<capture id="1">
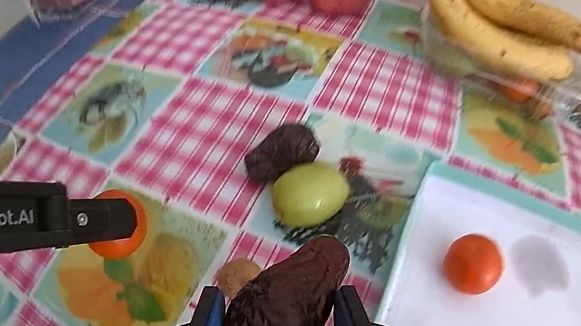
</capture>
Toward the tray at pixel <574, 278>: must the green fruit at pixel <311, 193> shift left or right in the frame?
Right
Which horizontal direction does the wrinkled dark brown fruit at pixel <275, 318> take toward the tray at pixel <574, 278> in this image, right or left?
Right
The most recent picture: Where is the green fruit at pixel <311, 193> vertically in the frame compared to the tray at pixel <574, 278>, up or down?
Up
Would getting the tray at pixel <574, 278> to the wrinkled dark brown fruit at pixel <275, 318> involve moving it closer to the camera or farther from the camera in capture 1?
Closer
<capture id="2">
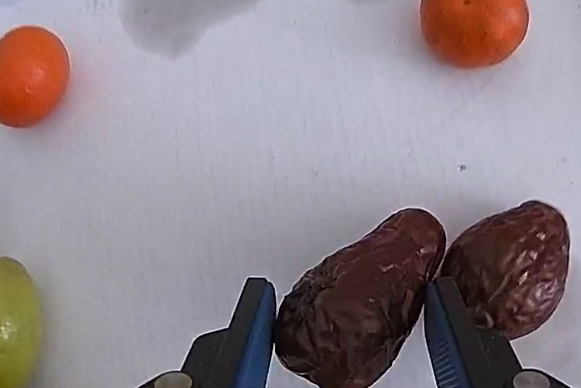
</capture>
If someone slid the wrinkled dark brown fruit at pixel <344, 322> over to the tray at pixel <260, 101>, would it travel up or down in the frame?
Up
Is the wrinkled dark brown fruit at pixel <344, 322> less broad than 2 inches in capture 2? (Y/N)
Y
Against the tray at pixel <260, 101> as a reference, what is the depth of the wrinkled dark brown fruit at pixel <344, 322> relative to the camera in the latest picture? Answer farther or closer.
Closer
